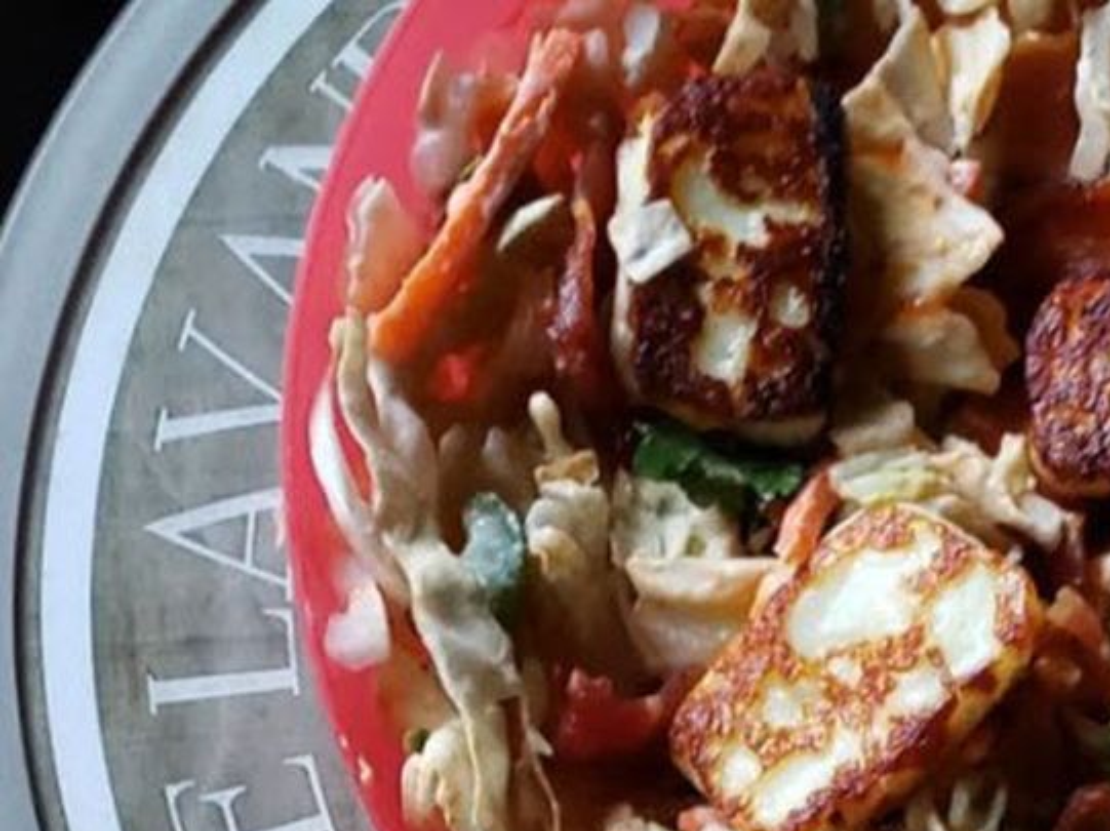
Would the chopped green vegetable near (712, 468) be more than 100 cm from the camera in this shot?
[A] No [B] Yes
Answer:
[A] No
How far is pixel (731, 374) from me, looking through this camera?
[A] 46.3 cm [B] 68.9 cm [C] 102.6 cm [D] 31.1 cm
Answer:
[A] 46.3 cm
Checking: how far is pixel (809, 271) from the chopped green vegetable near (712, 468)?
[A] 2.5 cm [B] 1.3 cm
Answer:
[A] 2.5 cm
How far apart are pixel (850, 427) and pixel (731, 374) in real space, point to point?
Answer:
1.7 cm
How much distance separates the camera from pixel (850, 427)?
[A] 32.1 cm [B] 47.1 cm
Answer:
[B] 47.1 cm
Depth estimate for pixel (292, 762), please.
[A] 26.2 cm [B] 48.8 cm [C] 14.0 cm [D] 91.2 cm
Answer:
[B] 48.8 cm
